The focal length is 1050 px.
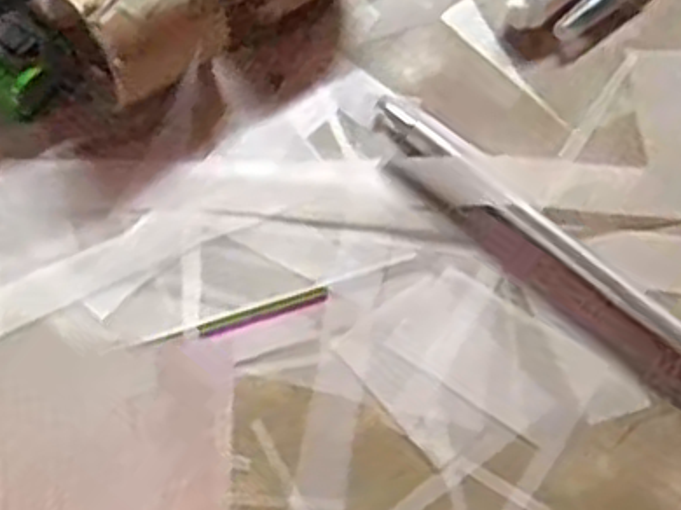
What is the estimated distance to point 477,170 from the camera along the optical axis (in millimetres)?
347

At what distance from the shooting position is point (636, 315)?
0.330 metres

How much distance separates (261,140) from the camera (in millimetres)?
349

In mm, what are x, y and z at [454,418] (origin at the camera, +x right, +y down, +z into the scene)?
(33, 48, 314)

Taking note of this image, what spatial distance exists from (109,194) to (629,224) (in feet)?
0.543

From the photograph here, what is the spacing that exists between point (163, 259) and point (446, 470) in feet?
0.347

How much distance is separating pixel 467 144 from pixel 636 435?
107 mm

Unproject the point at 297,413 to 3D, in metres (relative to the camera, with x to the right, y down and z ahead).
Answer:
(-0.013, 0.046, 0.309)

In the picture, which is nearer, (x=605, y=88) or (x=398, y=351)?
(x=398, y=351)

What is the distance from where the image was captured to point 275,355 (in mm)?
316

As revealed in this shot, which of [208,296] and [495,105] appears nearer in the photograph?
[208,296]

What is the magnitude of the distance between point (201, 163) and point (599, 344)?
0.136m

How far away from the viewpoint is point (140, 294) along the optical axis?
1.045 ft

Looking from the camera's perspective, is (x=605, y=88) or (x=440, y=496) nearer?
(x=440, y=496)

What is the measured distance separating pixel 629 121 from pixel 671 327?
79 mm

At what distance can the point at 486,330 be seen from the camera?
1.071ft

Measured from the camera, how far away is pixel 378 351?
0.320m

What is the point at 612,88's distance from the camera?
1.234 feet

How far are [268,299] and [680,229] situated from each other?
0.134m

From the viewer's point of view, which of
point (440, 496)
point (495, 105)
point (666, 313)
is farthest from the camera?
point (495, 105)

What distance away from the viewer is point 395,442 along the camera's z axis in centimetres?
30.8

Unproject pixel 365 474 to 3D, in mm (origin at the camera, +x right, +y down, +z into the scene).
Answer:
(7, 63, 303)

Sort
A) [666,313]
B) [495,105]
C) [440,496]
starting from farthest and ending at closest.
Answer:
1. [495,105]
2. [666,313]
3. [440,496]
